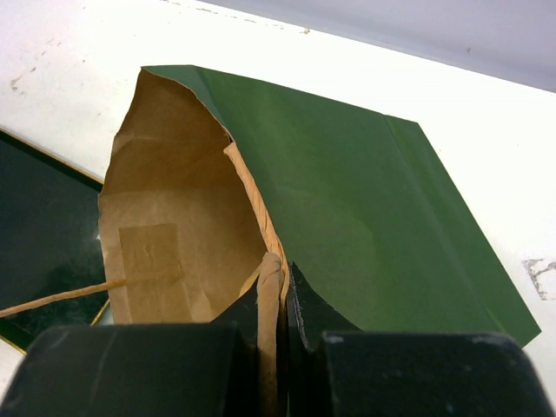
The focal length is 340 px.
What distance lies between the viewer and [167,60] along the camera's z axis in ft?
1.577

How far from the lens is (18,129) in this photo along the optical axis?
44.3 centimetres

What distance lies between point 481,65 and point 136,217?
0.490 m

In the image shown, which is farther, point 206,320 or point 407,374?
point 206,320

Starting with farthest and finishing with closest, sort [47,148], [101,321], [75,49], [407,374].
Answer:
[75,49], [47,148], [101,321], [407,374]

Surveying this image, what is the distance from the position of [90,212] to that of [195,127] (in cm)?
25.3

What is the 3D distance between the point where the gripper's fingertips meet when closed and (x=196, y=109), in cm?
10.8

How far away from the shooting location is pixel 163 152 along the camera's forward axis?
0.229 m

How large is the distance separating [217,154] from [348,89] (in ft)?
0.909

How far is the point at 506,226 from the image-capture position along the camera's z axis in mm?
383

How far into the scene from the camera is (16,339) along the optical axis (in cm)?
34.1

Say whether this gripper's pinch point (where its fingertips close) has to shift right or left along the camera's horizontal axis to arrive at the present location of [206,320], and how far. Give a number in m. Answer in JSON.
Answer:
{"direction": "left", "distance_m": 0.057}

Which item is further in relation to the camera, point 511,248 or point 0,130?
point 0,130

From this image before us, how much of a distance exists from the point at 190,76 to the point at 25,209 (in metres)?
0.349

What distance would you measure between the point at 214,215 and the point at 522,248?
336 millimetres

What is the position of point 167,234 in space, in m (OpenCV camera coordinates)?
(-0.090, 0.015, 0.260)

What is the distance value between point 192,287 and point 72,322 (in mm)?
185

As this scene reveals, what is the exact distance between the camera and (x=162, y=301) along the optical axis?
0.245 meters

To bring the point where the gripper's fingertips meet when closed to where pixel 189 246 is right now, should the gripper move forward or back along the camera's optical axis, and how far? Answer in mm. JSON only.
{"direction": "forward", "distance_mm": 117}

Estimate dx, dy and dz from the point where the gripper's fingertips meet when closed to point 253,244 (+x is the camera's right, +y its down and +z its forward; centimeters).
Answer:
(-2.5, 0.8, 13.6)

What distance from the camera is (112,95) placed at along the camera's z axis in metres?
0.460

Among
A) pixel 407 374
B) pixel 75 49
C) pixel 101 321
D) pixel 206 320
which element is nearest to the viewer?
pixel 407 374

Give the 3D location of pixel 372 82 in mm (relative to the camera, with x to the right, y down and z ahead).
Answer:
(118, -178, 459)

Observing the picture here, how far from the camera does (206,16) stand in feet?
1.681

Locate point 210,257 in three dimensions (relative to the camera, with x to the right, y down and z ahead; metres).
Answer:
(-0.059, 0.035, 0.272)

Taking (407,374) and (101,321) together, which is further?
(101,321)

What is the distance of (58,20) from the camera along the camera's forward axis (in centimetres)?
51.5
